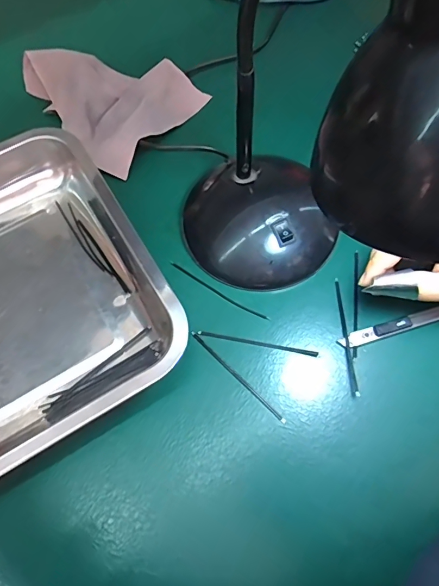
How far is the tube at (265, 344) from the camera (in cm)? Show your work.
Opposite edges: (196, 332), (318, 354)
Real size ≈ 9.9 cm
Apparent size = √((318 − 196)² + (354 − 332)²) = 124 px
Focal length ≈ 420 px
Distance = focal length × real size / apparent size = 420 × 9.9 / 124 = 33.5 cm
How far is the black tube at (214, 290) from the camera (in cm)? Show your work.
Opposite edges: (170, 264), (266, 320)
Real size ≈ 9.4 cm
Apparent size = √((266 − 170)² + (320 − 264)²) = 111 px
Distance = focal length × real size / apparent size = 420 × 9.4 / 111 = 35.6 cm
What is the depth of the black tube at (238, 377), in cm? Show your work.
Opposite edges: (192, 332), (283, 423)
Real size ≈ 10.0 cm
Apparent size = √((283 − 192)² + (423 − 332)²) = 129 px
Distance = focal length × real size / apparent size = 420 × 10.0 / 129 = 32.6 cm
